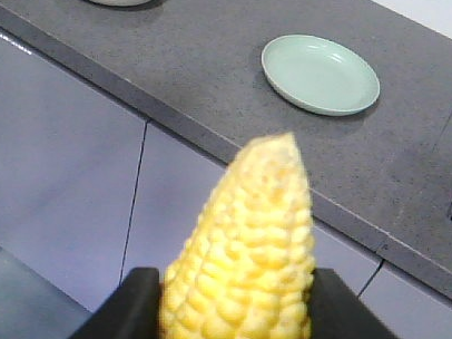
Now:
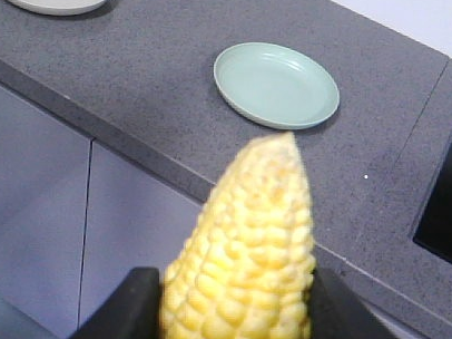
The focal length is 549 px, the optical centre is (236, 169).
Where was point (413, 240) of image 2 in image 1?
[451, 219]
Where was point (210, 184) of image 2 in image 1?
hidden
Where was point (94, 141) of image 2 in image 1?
[149, 121]
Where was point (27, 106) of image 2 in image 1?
[88, 88]
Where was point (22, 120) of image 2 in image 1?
[82, 102]
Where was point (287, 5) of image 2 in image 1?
[326, 1]
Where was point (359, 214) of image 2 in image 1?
[399, 194]
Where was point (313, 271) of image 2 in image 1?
on the gripper
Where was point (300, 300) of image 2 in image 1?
moved
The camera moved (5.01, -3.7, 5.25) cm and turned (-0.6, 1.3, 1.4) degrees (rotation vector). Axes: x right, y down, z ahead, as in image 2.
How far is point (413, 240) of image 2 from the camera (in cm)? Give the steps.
Same point in image 1: (451, 219)
Lens distortion: small
With the camera's turn undone = (451, 219) rotated by (0.6, -1.3, -1.4) degrees = (438, 208)
Parallax in y = 208 - 240 = -32 px
Pixels from centre = 208 - 169 = 39 px
Depth = (focal length · move down - pixels from centre · move ahead) / parallax = (549 · (-3.7) - 39 · 5.25) / (-32) = (-2031.3 - 204.75) / (-32) = -2236.05 / (-32) = 69.9 cm
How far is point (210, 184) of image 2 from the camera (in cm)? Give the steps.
Same point in image 1: hidden, so can't triangulate
Depth ≈ 69.2 cm
